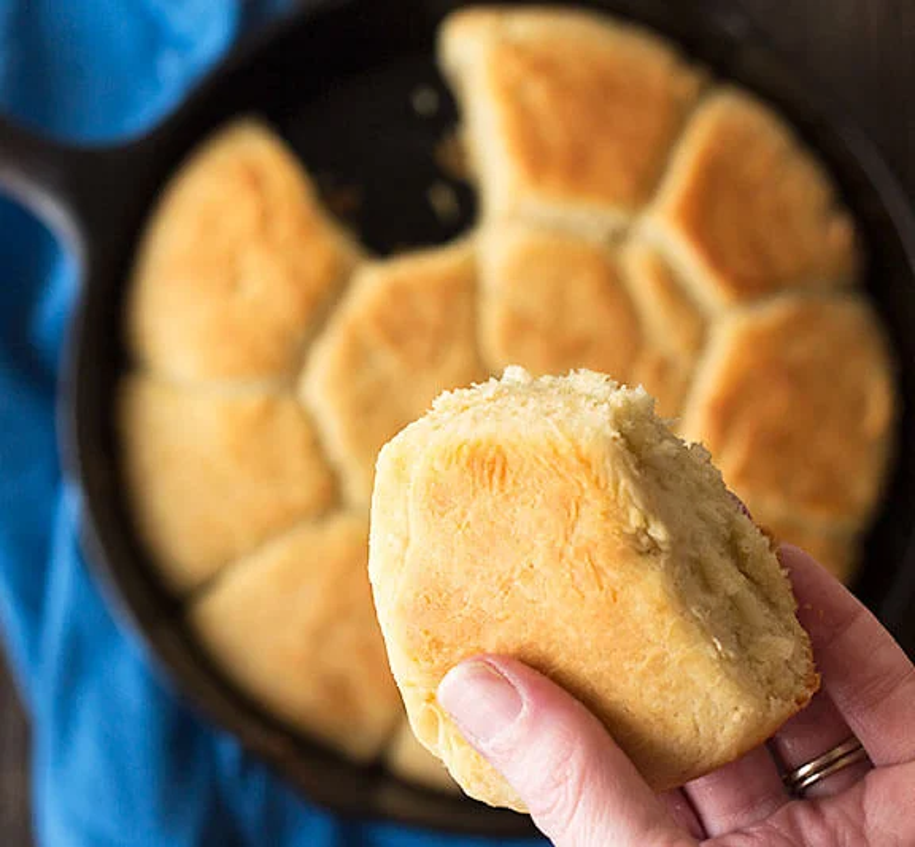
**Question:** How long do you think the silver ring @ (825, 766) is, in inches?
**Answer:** 0.7 inches

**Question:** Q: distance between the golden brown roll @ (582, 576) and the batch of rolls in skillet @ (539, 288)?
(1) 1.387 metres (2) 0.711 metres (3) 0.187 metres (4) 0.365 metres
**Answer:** 3

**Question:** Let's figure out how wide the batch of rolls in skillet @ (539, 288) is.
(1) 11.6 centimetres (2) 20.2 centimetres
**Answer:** 2

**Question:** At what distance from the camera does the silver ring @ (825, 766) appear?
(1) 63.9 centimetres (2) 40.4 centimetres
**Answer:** 2

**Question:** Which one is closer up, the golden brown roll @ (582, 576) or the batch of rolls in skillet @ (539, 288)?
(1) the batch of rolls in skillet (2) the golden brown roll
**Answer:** 2

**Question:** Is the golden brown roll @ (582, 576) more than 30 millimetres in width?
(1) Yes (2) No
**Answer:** 1

